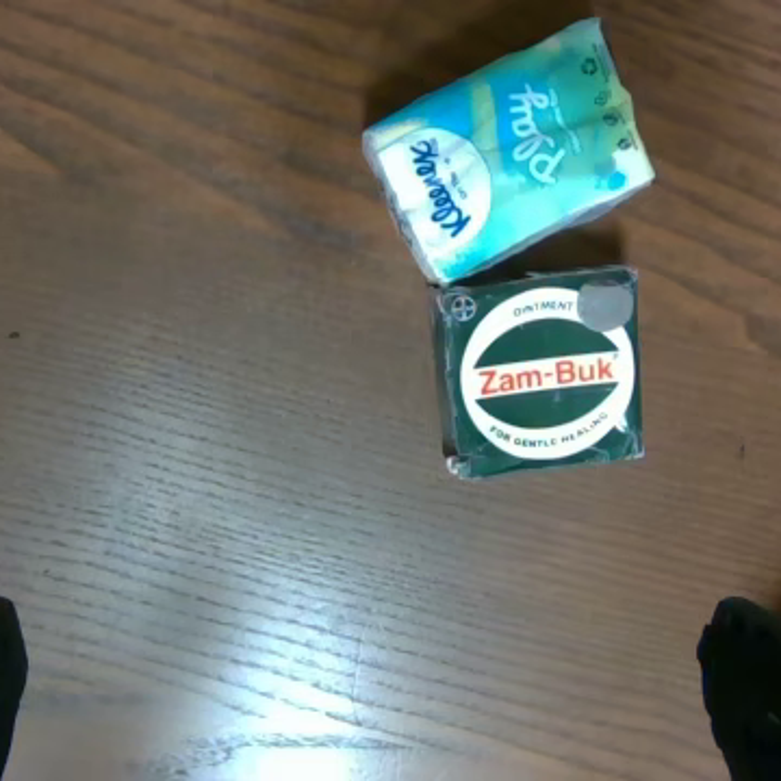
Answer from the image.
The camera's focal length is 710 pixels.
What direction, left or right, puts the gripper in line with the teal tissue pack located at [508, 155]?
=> right
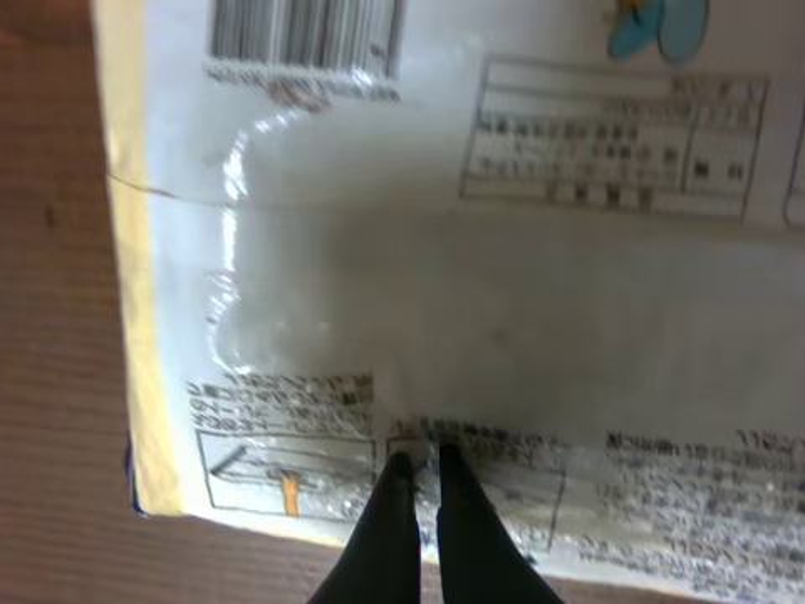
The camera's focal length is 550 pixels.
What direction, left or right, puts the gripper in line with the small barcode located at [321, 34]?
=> left
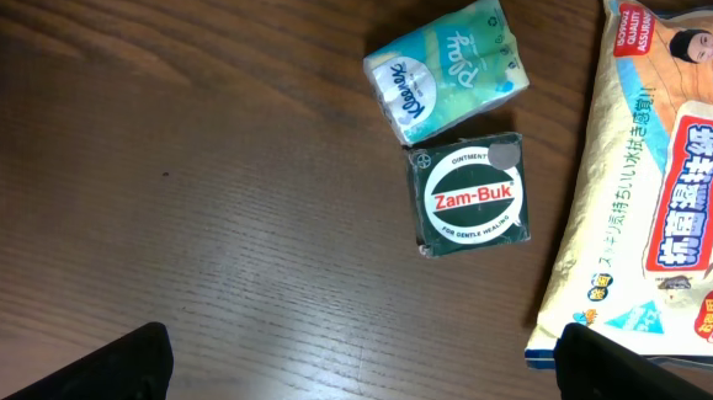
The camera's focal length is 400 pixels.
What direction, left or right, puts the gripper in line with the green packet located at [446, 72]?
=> right
